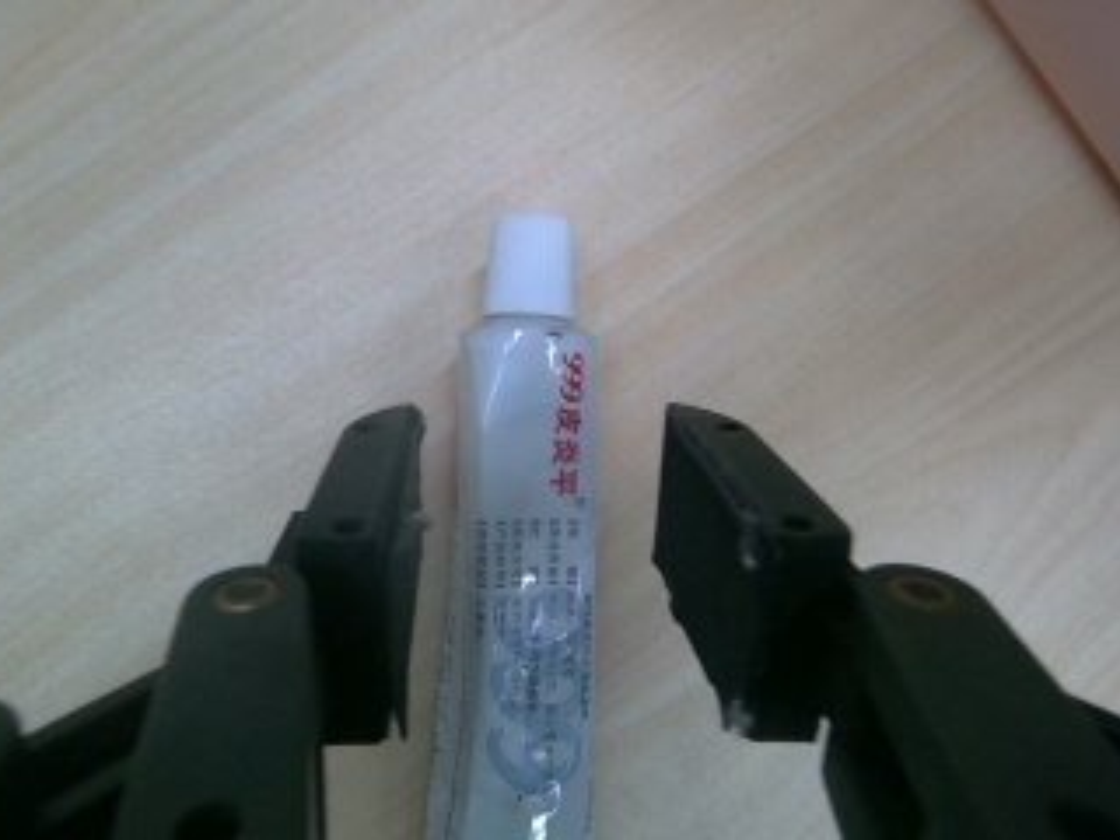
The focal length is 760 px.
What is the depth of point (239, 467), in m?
0.129
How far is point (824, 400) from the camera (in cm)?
14.1
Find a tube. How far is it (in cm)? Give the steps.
Position in the image: (512, 743)
Endpoints: (456, 526), (596, 529)
Size in pixels = √((596 − 456)² + (529 − 526)²) = 140 px
Physical size ≈ 2.1 cm
Distance = focal length × physical size / size in pixels = 760 × 2.1 / 140 = 11.4 cm
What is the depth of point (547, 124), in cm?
13.7
